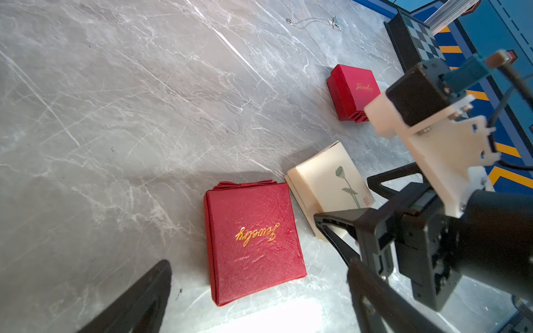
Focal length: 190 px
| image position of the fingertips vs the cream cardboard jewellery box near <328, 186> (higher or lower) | lower |
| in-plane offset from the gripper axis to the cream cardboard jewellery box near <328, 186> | right 8.0 centimeters, then down 3.5 centimeters |
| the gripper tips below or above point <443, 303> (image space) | above |
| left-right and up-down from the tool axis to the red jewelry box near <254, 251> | left 0.6 centimeters, then down 5.1 centimeters |
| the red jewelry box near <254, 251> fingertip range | 7.3 centimeters |
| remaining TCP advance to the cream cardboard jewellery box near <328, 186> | 12.3 centimeters |
